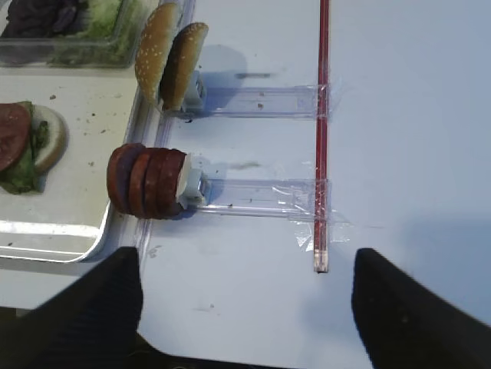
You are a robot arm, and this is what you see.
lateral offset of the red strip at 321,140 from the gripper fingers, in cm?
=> 7.5 cm to the right
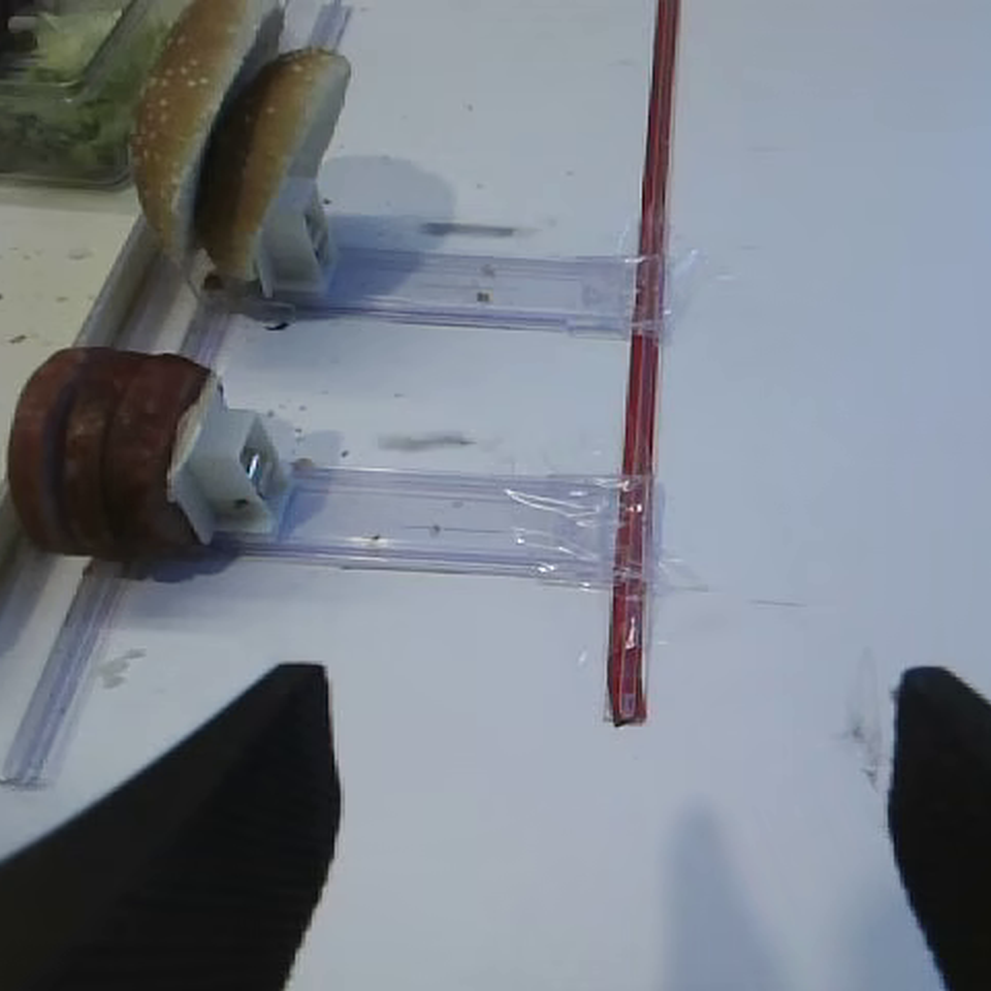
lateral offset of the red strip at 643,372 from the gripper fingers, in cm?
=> 1.3 cm to the right
